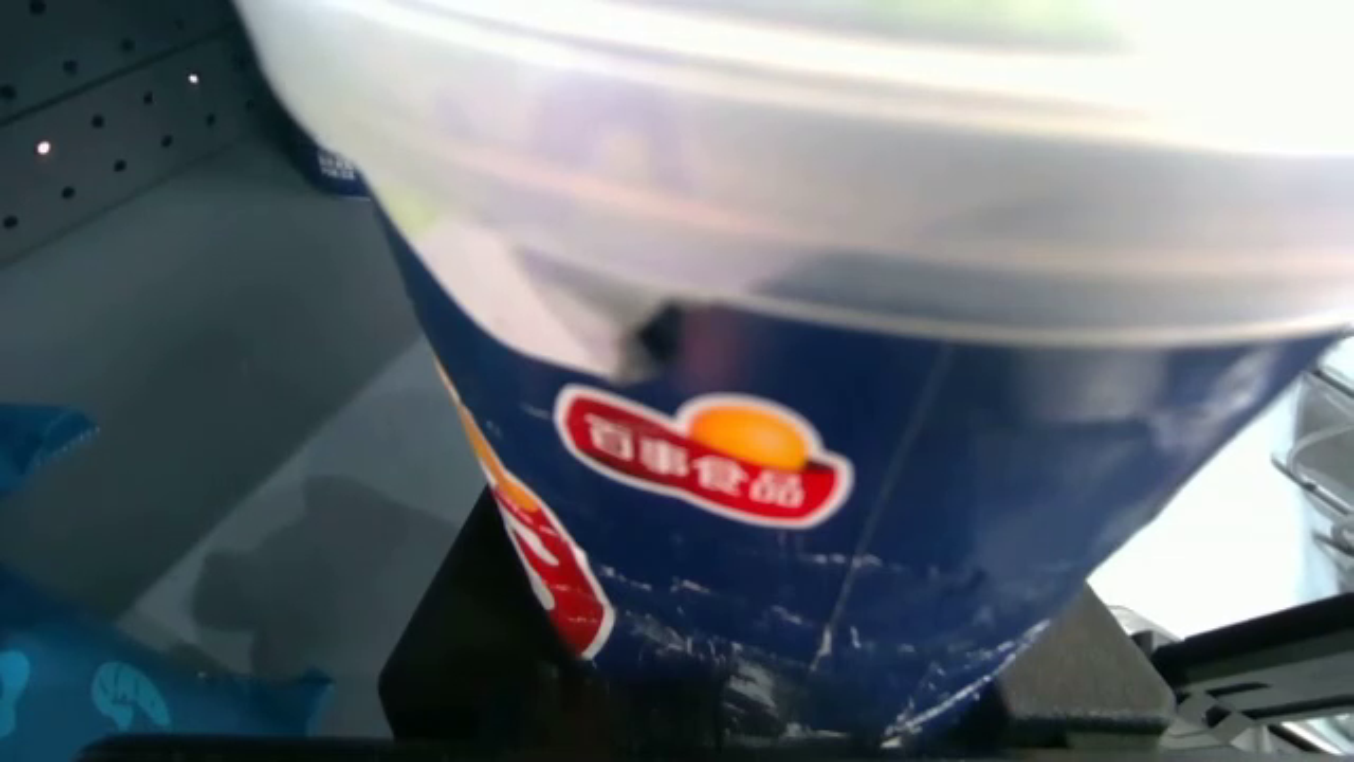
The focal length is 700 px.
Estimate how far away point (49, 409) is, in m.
0.269
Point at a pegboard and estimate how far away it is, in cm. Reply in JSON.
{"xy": [92, 147], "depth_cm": 31.0}
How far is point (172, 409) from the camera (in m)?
0.283
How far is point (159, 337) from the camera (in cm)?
29.9
